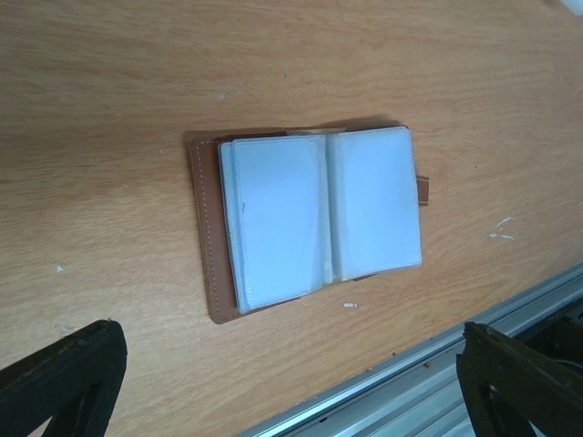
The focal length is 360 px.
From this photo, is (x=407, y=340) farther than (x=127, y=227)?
Yes

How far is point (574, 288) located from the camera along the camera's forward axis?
0.454 m

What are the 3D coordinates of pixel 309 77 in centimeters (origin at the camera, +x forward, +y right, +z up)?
(21.7, 1.3, 8.4)

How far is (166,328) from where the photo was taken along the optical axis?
0.620 ft

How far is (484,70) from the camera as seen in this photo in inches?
12.03

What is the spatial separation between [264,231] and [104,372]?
4.85 inches

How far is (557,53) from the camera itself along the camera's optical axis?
36.5 cm

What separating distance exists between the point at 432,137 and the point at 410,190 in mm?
68

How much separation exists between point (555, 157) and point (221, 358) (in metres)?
0.404

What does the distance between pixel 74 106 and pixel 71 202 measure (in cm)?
4.3

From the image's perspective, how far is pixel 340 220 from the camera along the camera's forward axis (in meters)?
0.228

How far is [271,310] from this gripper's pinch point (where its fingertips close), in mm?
130

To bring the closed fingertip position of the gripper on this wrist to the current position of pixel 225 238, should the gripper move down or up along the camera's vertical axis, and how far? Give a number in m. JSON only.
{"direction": "up", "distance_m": 0.021}

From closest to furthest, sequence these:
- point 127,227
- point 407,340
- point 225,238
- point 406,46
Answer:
point 127,227, point 225,238, point 406,46, point 407,340

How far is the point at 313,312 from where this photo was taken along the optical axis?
0.784 ft

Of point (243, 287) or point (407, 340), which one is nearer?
point (243, 287)

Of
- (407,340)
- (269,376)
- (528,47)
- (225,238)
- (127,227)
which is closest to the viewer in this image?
(127,227)

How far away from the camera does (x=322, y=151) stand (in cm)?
21.6

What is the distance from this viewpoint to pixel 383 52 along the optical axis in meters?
0.244

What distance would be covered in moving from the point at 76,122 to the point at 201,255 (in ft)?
0.285

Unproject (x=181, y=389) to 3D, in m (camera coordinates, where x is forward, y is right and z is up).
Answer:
(0.197, -0.060, -0.097)

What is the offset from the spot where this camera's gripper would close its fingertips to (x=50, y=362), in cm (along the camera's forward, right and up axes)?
(-2.6, -4.7, 0.5)

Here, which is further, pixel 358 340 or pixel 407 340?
pixel 407 340

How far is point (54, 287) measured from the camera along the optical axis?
160mm

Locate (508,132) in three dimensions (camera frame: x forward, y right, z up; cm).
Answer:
(33.5, 20.9, 7.9)

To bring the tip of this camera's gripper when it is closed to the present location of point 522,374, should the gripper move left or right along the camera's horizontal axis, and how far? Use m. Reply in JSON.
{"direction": "right", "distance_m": 0.045}

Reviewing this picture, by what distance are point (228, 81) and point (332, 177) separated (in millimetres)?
83
